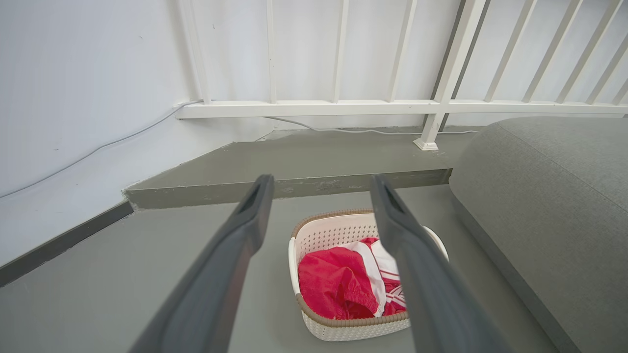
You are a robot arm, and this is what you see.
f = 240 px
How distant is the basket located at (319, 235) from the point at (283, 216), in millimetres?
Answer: 191 mm
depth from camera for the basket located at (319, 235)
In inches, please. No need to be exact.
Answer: 21 in
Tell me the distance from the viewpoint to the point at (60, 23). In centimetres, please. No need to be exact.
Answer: 42 cm
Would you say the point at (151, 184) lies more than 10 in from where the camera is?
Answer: yes
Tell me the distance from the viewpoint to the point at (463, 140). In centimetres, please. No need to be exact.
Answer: 102 cm
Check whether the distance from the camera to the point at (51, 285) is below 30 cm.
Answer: no
